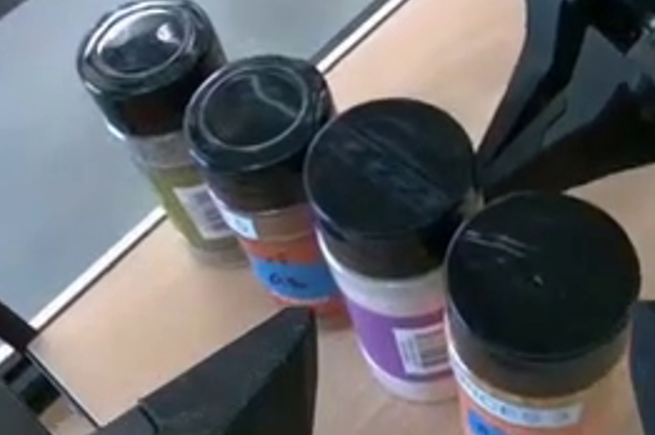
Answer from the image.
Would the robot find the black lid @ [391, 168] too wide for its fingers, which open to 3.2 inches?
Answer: No
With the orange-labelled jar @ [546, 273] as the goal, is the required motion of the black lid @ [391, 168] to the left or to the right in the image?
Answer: right
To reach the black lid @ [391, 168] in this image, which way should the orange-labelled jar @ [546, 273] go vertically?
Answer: up
